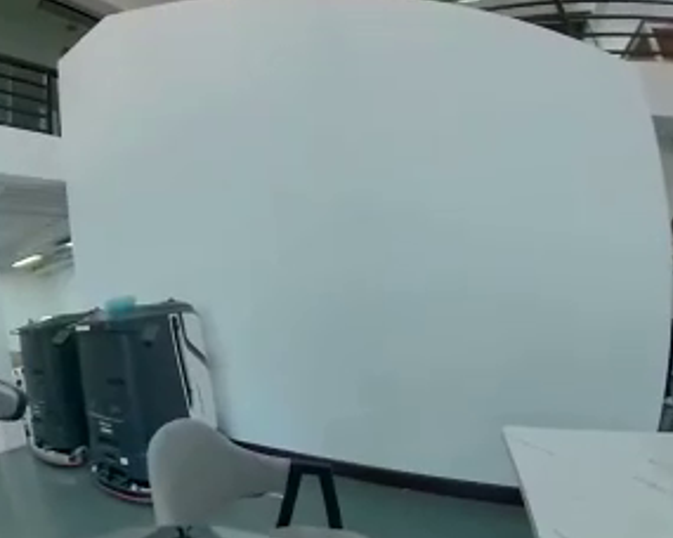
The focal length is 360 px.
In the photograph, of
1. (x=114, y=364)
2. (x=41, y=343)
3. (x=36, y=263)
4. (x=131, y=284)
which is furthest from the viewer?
(x=36, y=263)

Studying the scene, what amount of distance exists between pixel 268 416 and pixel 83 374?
1184 mm

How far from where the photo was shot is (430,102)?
6.183ft

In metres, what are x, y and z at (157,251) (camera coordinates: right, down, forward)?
(-1.262, -0.176, 2.392)

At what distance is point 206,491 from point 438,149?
5.905 feet

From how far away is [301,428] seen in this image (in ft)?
6.727

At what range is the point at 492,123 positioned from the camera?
180.1 cm

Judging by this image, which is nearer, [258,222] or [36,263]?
[258,222]

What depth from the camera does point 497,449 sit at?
174.9 centimetres

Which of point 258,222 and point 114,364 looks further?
point 258,222

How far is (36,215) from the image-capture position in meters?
3.730

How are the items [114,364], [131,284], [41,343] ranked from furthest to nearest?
[131,284] → [41,343] → [114,364]

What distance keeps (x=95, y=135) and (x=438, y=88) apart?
2597 mm

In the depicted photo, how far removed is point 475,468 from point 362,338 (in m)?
0.915

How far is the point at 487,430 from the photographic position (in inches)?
69.65

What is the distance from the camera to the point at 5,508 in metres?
1.100

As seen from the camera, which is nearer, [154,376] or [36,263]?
[154,376]

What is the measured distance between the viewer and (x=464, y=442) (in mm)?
1799

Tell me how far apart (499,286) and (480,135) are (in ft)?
2.307

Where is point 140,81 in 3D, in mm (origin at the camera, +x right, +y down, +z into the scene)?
(-1363, -1548, 2453)

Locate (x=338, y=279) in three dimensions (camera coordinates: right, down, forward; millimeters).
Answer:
(14, 56, 2020)

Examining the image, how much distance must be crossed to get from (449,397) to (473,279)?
587mm

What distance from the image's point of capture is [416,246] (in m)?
1.907
